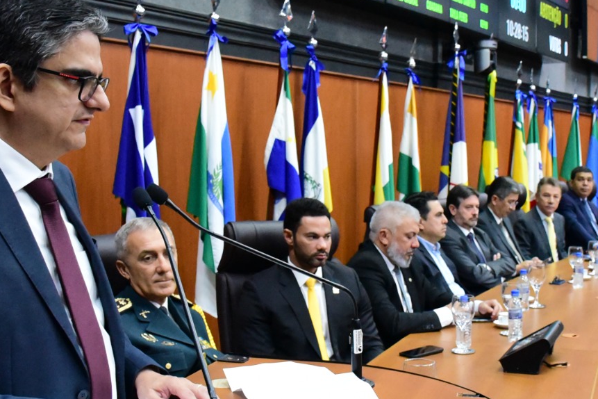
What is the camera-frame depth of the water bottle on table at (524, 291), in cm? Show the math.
Edges: (524, 268), (523, 310)
Actual size across the view ≈ 17.2 cm
Apparent size = √((524 − 523)² + (310 − 268)²) = 42 px
Focal length ≈ 790 px
Depth = focal length × actual size / apparent size = 790 × 17.2 / 42 = 323.5 cm
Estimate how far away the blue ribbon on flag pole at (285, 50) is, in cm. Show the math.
Edges: (279, 29), (289, 70)
Actual size across the view ≈ 22.6 cm
Apparent size = √((289 − 279)² + (70 − 29)²) = 42 px
Depth = focal length × actual size / apparent size = 790 × 22.6 / 42 = 425.1 cm
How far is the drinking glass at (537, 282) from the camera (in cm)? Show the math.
Edges: (536, 257), (536, 308)
Actual size across the view ≈ 27.3 cm
Apparent size = 308 − 257 = 51 px
Depth = focal length × actual size / apparent size = 790 × 27.3 / 51 = 422.9 cm
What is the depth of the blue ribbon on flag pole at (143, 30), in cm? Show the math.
Edges: (124, 31), (158, 32)
Actual size across the view ≈ 15.1 cm
Apparent size = √((158 − 124)² + (32 − 31)²) = 34 px
Depth = focal length × actual size / apparent size = 790 × 15.1 / 34 = 350.9 cm
